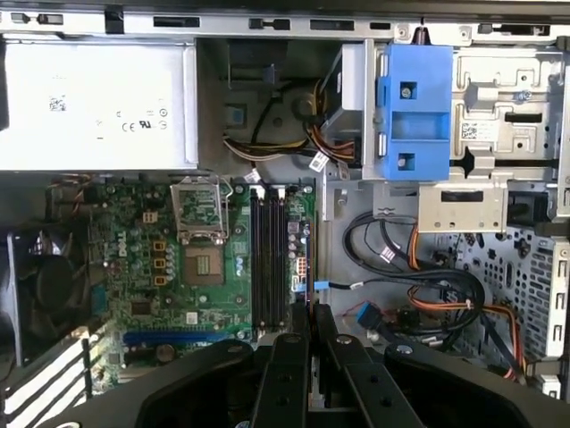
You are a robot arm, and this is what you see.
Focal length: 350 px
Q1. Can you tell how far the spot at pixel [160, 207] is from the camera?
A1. 36.5 centimetres

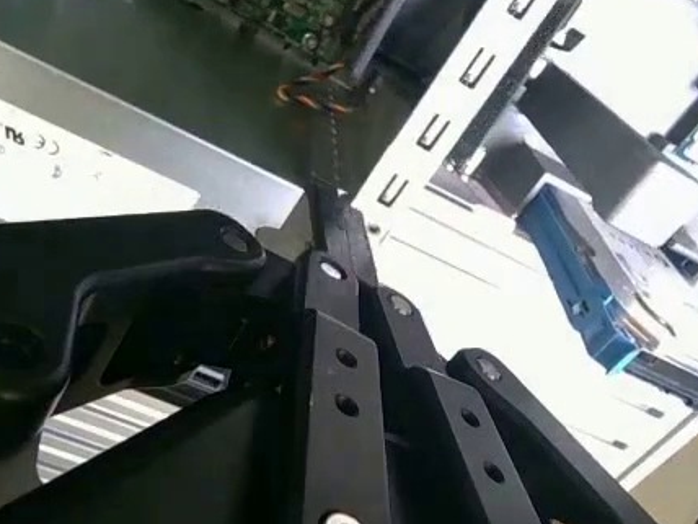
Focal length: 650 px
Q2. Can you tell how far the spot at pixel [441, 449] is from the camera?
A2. 8.7 centimetres

